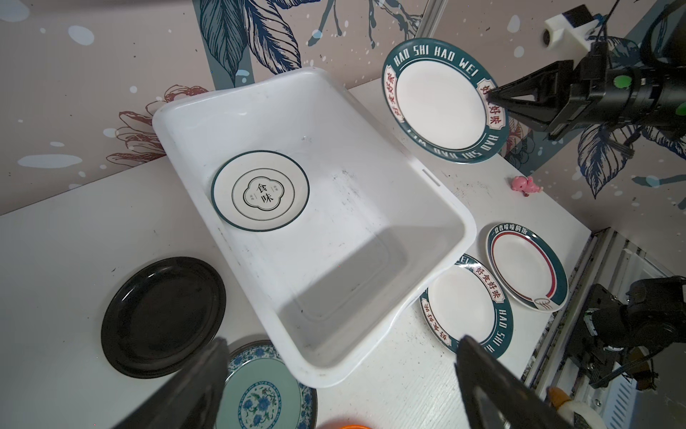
What's the range from the camera to the point at <372, 368> in centimeters? Leave out the unit. 37
Now find how far the black plate located at <163, 316> is from the point at <483, 380>. Measure in centimeters. Leave out the unit. 41
15cm: is the black plate located at <163, 316> farther than that from the camera? Return a boolean. true
Of the point at <387, 73> and the point at <154, 24>, which sits deeper in the scene? point at <154, 24>
Guess how far the point at <350, 387> is from the lens. Measure in centimeters. Leave out the unit. 35
Which is the more distant of the point at <398, 173> and the point at <483, 380>? point at <398, 173>
